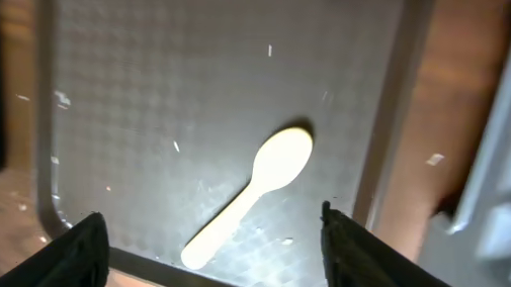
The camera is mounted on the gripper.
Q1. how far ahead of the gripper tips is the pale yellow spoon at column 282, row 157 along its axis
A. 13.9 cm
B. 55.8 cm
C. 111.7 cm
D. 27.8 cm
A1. A

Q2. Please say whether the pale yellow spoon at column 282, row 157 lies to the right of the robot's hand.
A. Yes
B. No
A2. A

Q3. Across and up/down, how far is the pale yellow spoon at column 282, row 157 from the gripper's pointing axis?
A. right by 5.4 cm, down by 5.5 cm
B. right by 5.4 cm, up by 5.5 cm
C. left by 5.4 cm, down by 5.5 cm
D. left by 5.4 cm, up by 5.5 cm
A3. A

